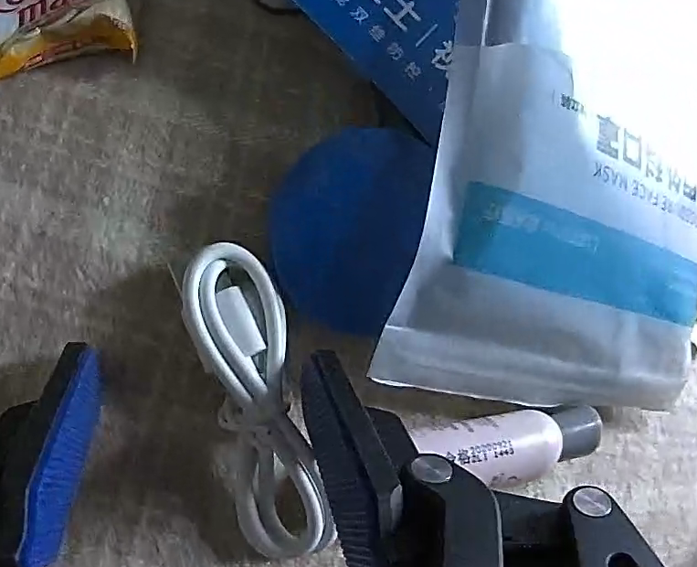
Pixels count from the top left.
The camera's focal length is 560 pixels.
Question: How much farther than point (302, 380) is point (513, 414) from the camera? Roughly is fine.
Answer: 0.03 meters

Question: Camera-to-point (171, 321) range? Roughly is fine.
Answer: 0.13 meters

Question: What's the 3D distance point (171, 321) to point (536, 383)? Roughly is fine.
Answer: 0.10 meters

